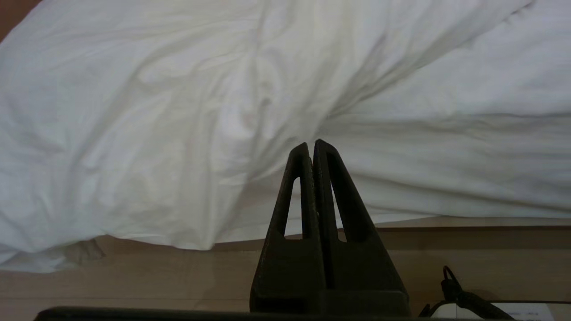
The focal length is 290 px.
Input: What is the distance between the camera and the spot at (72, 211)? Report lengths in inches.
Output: Approx. 13.6 in
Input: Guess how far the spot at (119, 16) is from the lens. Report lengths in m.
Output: Approx. 0.434 m
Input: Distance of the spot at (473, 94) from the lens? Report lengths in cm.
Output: Approx. 35.5 cm
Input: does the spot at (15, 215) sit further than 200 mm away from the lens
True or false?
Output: True
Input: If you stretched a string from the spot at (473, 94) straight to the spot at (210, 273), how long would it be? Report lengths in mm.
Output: Approx. 715 mm
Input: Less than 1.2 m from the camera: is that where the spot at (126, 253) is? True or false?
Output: True
